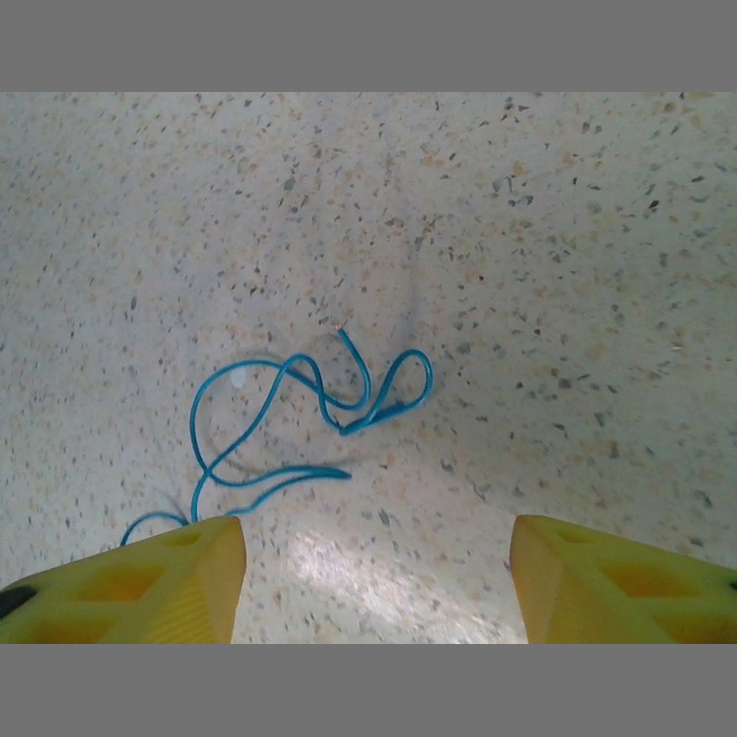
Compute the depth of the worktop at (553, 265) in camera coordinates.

0.123 meters.

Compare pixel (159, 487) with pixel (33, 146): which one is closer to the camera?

Pixel (159, 487).

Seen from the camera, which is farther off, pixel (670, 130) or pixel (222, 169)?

Pixel (222, 169).

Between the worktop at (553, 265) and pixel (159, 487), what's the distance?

0.165 meters.

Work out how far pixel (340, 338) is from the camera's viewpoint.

0.149 meters.

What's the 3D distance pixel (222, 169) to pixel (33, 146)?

0.123 meters.

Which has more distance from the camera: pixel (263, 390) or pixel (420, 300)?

Pixel (263, 390).

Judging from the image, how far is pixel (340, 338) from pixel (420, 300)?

0.030 meters.

